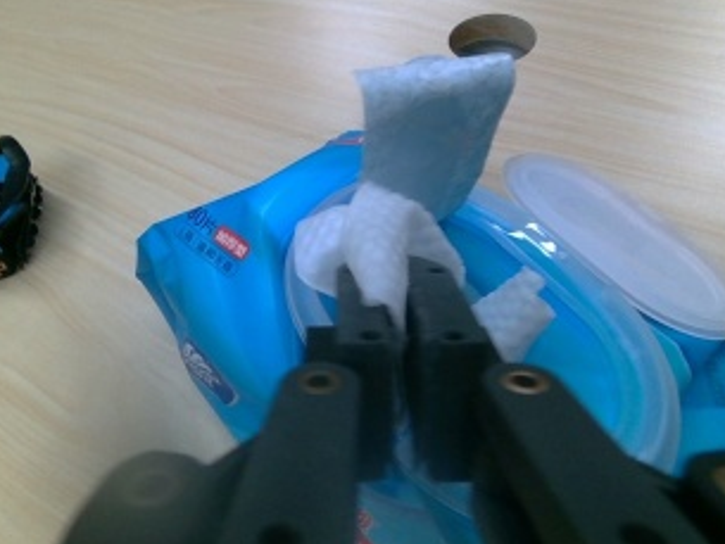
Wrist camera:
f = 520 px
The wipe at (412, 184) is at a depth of 5.0 in.
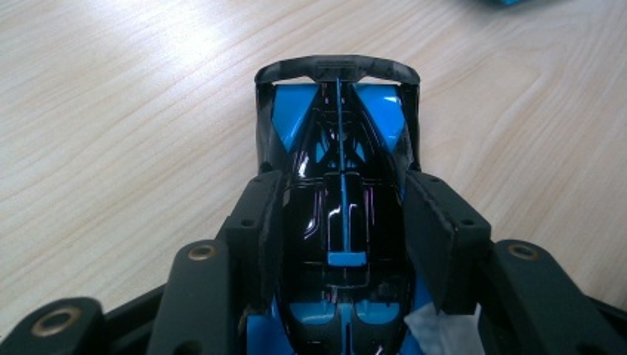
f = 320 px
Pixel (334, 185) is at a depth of 3.8 in.
